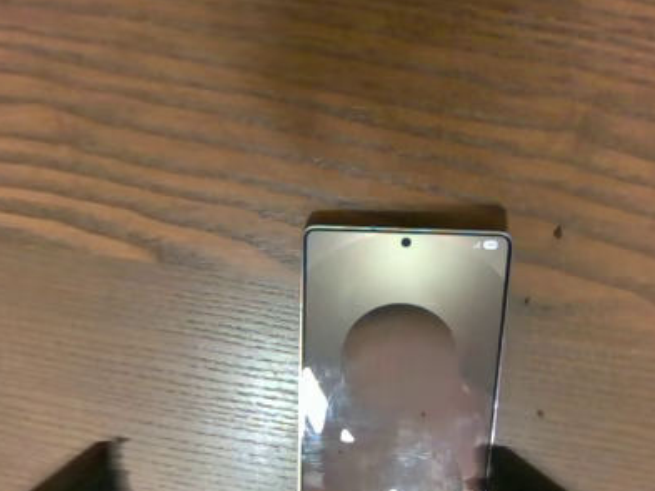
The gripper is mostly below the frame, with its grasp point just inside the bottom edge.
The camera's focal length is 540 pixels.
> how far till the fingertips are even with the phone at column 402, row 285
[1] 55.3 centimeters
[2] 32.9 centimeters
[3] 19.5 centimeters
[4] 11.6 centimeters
[4] 11.6 centimeters
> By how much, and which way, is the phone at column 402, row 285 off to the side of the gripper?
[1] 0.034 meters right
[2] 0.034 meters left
[1] 0.034 meters right
